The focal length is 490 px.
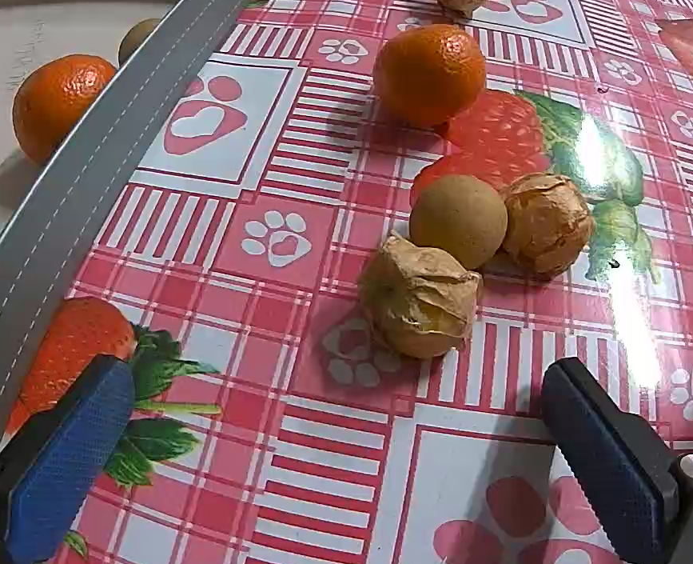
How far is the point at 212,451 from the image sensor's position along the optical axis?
0.108m

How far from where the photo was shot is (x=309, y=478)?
0.106 meters

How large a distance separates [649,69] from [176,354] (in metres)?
0.237

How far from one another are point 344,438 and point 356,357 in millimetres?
21

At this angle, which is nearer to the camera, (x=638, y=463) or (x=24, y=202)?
(x=638, y=463)

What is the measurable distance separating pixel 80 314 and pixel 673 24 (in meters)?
0.332

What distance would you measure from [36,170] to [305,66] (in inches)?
4.30

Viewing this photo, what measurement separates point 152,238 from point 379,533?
0.101 m

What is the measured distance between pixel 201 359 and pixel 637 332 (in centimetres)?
12.0

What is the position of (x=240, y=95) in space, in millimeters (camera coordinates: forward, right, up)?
(170, -39, 68)

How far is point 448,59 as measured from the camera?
5.40 inches

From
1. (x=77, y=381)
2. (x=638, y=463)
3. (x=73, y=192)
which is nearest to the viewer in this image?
(x=638, y=463)

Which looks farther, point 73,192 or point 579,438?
point 73,192

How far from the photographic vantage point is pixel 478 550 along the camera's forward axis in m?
0.098

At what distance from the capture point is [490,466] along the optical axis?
0.354ft

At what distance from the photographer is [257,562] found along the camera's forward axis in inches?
3.79

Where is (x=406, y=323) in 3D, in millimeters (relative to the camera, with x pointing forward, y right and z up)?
(103, 13, -9)

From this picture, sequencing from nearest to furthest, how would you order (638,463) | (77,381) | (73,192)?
(638,463)
(77,381)
(73,192)

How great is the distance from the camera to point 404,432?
4.42 inches

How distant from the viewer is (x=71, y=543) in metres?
0.094

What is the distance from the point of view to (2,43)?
18.7 cm

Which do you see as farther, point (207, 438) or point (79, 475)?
point (207, 438)

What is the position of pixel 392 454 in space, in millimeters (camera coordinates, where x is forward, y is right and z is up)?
(110, 11, -40)
